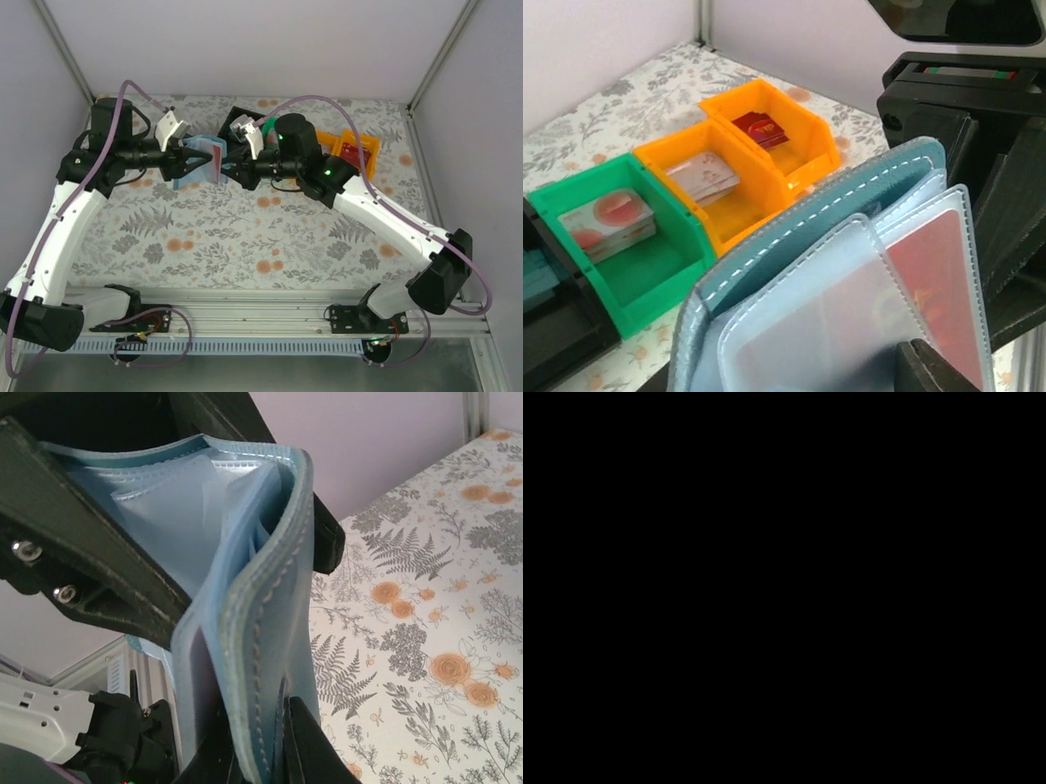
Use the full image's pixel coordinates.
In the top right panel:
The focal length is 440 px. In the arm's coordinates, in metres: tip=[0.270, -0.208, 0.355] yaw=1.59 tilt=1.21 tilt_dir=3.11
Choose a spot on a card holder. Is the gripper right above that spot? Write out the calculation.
Card holder: pixel (807, 221)
Spot straight below the gripper: (811, 363)
Gap right in the picture ≈ -0.006 m
Gap up in the picture ≈ 0.009 m
Picture right, in the arm's axes = (cos(yaw), sin(yaw)) = (cos(1.59), sin(1.59)) = (-0.019, 1.000)
Picture up, in the arm's axes = (-sin(yaw), cos(yaw)) = (-1.000, -0.019)
Move = gap right × picture right + gap up × picture up = -0.006 × (-0.019, 1.000) + 0.009 × (-1.000, -0.019) = (-0.009, -0.006) m
Target = tip + move = (0.270, -0.208) + (-0.009, -0.006) = (0.261, -0.214) m
Distance to move = √((-0.009)² + (-0.006)²) = 0.011 m
Lined up (within 0.02 m)? 0.011 < 0.02, so yes
